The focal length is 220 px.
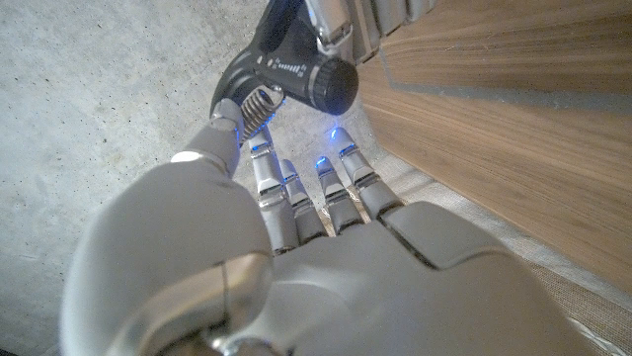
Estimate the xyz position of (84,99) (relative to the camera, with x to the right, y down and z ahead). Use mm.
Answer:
(-603, -204, 589)

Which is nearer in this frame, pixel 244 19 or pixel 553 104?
pixel 553 104

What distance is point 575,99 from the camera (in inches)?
9.16

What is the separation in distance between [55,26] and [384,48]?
77.3cm

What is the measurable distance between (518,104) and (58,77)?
0.961 m

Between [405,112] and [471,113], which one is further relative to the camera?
[405,112]

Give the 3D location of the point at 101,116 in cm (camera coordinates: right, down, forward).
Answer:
(-57.9, -16.9, 61.1)

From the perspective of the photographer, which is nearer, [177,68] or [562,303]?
[562,303]

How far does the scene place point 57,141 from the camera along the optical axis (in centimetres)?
60.8

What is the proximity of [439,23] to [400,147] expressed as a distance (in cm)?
38.7

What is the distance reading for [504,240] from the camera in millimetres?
423

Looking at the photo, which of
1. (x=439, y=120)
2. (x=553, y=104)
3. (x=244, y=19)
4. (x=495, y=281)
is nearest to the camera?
(x=495, y=281)

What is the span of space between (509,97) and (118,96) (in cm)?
85.5

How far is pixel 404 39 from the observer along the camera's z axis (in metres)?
0.414

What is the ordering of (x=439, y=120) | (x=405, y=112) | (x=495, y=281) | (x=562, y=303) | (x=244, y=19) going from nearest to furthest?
(x=495, y=281), (x=562, y=303), (x=439, y=120), (x=405, y=112), (x=244, y=19)

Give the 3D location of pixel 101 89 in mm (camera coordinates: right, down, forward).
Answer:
(-560, -229, 590)

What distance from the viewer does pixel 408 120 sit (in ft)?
1.822

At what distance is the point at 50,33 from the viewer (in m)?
0.530

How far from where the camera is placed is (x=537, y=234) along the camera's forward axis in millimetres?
375

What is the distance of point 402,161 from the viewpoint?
0.750 meters

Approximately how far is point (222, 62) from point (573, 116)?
71.4cm

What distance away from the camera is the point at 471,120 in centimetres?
37.3

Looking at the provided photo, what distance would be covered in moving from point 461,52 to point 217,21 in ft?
1.948
